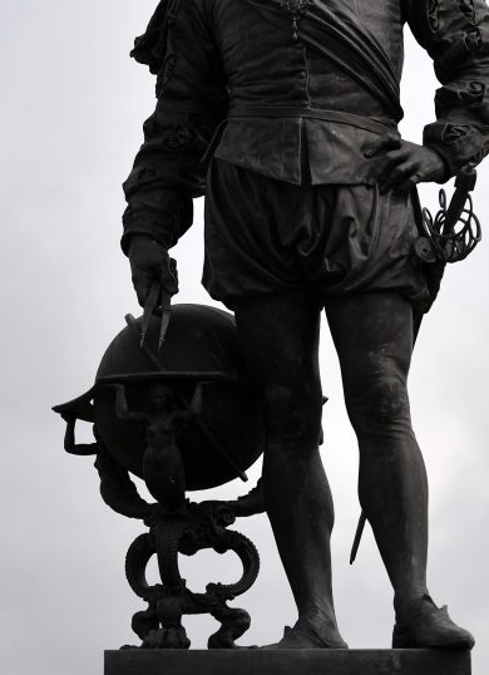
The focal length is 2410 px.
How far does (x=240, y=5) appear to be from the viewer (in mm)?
10559

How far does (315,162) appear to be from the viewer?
400 inches

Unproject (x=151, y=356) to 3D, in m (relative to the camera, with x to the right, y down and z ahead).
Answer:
(-0.40, 0.08, 10.32)

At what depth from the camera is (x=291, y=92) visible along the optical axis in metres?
10.4

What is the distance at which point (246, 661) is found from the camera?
9752 millimetres

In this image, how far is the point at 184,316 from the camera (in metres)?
10.5

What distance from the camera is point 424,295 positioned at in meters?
10.3

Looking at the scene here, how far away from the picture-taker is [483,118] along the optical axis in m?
10.5

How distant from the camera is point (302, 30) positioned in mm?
10341

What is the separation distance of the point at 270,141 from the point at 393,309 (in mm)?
890

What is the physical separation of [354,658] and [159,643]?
2.88 feet

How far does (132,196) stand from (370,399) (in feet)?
5.17

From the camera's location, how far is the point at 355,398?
10155 millimetres

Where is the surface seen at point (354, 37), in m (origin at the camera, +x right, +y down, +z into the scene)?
(0.47, -1.29, 10.35)

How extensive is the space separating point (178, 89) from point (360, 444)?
1.88 metres

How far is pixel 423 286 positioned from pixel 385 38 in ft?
3.62

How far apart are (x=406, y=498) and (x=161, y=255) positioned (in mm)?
1619

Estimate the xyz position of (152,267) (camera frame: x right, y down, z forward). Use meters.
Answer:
(-0.41, -0.31, 10.65)
